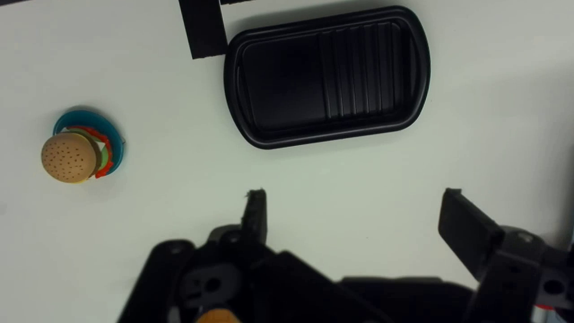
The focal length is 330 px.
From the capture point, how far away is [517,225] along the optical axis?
509mm

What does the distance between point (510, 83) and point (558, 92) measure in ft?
0.215

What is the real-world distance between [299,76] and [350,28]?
87mm

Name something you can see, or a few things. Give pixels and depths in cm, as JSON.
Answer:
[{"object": "black grill pan", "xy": [328, 81], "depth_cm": 44.0}, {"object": "teal dish", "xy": [82, 117], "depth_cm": 45.2}]

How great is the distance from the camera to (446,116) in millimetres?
454

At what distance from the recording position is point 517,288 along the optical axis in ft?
0.278

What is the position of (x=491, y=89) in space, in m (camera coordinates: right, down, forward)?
(0.272, -0.099, 0.441)

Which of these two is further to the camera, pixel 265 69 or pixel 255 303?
pixel 265 69

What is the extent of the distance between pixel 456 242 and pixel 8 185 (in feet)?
1.992

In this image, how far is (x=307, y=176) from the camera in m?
0.487

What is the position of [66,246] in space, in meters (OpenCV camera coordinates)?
(-0.359, 0.134, 0.530)

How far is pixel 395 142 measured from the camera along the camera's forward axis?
46.8cm

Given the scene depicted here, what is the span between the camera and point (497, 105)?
44.8 centimetres

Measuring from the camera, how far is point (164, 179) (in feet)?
1.612

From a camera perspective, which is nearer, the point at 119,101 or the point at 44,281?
the point at 119,101

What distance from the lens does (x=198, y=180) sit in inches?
19.35

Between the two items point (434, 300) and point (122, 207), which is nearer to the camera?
point (434, 300)

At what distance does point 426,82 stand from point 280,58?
18.8 centimetres
